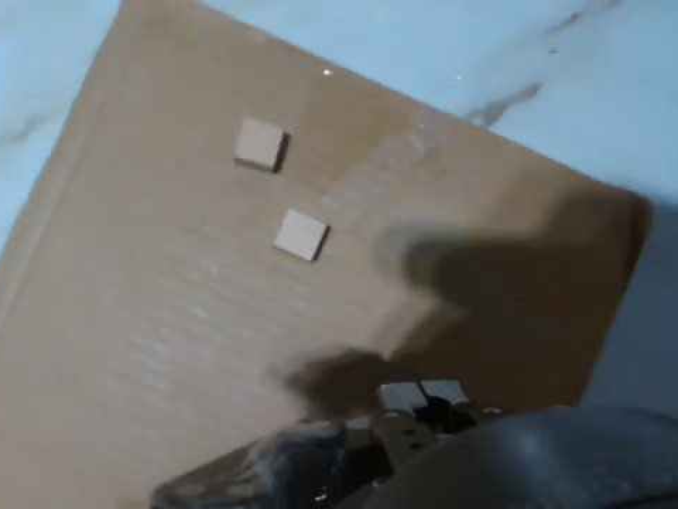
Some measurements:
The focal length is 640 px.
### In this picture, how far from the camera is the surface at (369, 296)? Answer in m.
0.321 m

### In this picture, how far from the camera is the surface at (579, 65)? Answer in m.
0.343 m

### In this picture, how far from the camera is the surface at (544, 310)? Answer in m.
0.326 m

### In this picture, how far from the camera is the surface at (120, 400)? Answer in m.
0.309 m

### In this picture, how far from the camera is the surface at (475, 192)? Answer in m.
0.328 m

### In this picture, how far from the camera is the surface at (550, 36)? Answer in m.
0.343 m

